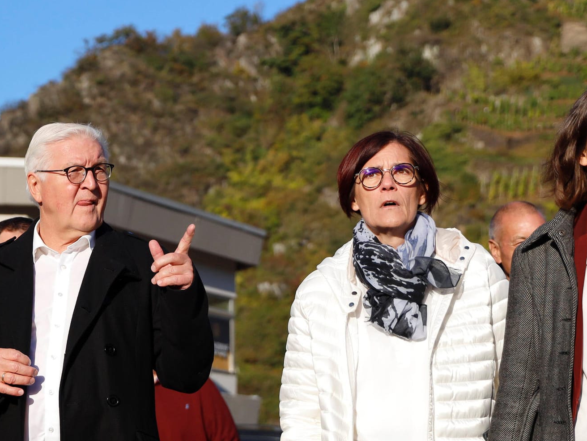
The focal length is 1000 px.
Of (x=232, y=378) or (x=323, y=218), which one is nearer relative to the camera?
(x=232, y=378)

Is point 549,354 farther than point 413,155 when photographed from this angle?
No

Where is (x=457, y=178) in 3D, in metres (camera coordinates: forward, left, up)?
(72.20, -11.80, 3.02)

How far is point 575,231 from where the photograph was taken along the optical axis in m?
3.68

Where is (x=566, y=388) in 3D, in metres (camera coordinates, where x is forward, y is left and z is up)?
(3.38, -0.93, -0.57)

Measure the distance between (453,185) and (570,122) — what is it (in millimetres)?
67940

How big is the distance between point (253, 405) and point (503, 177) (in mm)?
53655

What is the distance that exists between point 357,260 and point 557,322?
90 centimetres

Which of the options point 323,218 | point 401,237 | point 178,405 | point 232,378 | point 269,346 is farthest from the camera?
point 323,218

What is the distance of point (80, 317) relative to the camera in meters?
3.60

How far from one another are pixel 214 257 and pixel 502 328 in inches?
634

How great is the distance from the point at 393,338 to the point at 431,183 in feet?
2.29

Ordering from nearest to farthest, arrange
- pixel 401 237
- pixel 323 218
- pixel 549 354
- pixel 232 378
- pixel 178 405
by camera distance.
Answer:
pixel 549 354
pixel 401 237
pixel 178 405
pixel 232 378
pixel 323 218

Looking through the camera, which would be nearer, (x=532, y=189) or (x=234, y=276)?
(x=234, y=276)

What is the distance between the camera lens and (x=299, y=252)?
75.9 meters

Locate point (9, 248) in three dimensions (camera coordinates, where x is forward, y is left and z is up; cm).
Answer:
(389, 109, -11)

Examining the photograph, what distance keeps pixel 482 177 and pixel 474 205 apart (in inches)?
161

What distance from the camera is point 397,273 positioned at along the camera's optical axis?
3.93 m

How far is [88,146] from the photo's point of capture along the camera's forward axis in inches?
154

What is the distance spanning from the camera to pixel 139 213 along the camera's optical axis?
1720cm

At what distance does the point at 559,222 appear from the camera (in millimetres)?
3715

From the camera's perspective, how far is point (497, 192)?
229 ft

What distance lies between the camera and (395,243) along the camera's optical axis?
417cm
